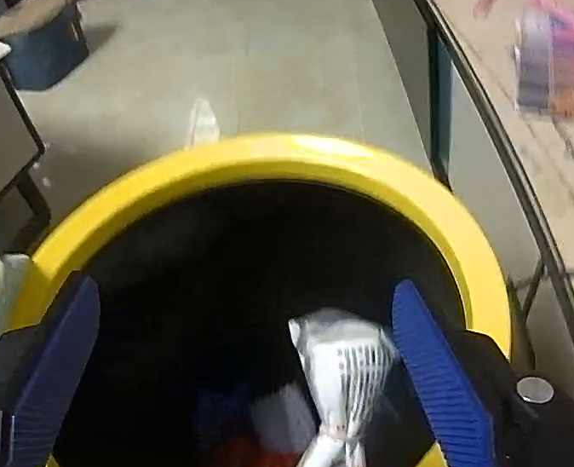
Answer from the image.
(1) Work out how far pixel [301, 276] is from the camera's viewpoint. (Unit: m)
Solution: 0.38 m.
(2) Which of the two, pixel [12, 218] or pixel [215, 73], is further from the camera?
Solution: Pixel [215, 73].
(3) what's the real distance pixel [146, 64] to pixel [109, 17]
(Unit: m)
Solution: 0.54 m.
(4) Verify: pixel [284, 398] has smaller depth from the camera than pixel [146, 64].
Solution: Yes.
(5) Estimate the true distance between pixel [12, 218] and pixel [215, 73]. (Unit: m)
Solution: 0.70 m.
